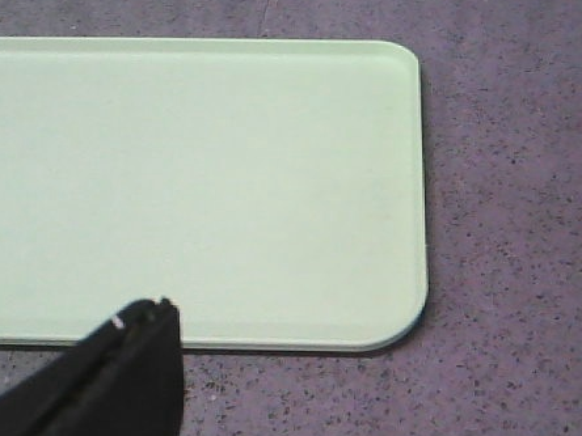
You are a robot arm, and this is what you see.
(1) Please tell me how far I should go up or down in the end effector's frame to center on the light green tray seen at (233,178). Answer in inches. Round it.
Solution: Down by 3 inches.
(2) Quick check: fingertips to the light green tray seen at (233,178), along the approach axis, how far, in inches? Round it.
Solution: Approximately 10 inches.
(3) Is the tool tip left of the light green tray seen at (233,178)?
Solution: No.
